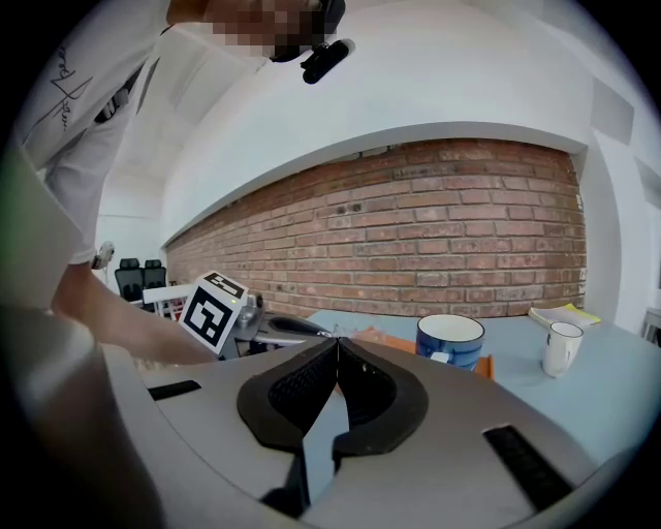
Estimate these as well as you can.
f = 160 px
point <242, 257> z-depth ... 96.6 cm.
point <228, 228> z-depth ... 103.5 cm.
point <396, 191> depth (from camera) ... 53.9 cm.
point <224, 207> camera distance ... 106.0 cm.
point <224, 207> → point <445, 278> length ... 148.8 cm.
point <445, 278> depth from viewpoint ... 48.4 cm.
